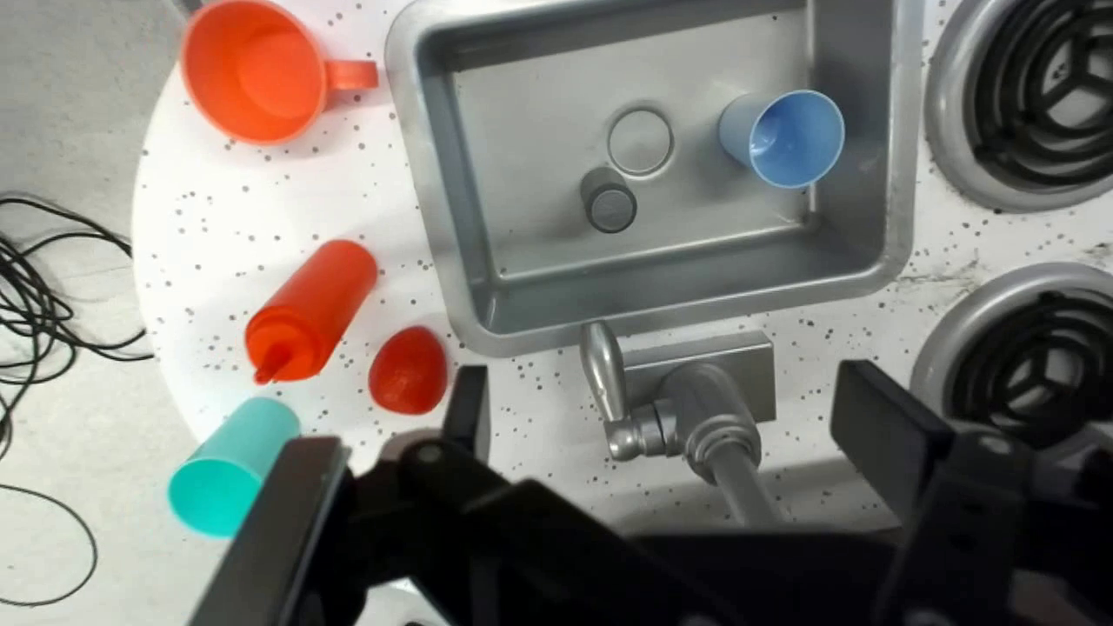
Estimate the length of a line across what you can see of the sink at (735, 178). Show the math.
Physical span ≈ 24.9 cm
Endpoints: (414, 178), (914, 178)
Apparent span = 914 - 414 = 500 px
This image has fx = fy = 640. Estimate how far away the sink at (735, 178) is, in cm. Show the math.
Depth = focal length × physical span / apparent span = 640 × 24.9 / 500 = 31.9 cm
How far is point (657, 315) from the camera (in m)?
0.337
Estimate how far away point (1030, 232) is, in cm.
32.8
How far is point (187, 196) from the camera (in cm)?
32.3
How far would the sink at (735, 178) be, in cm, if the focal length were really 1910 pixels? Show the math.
Depth = focal length × physical span / apparent span = 1910 × 24.9 / 500 = 95.1 cm
